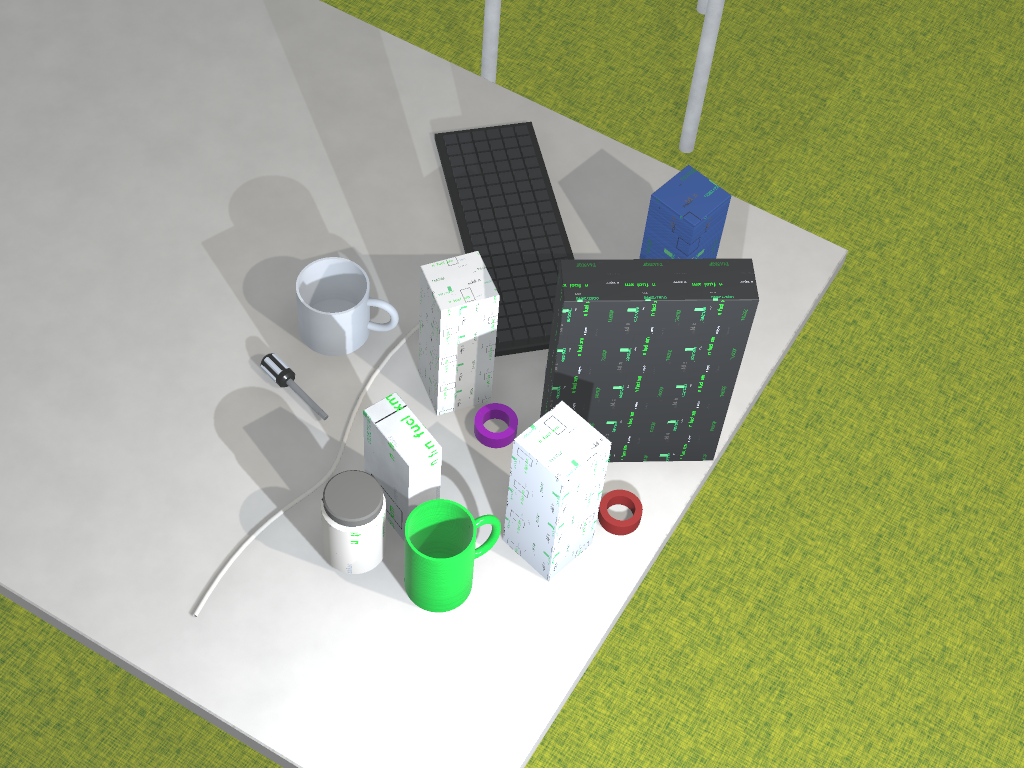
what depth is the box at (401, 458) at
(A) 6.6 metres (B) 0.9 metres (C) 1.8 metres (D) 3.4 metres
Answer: (C)
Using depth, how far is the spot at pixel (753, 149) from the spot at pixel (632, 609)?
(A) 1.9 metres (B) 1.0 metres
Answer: (B)
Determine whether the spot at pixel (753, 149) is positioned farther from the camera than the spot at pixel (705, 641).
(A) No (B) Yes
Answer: (B)
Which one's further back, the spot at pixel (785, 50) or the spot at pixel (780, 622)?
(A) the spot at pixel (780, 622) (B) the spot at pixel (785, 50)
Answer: (B)
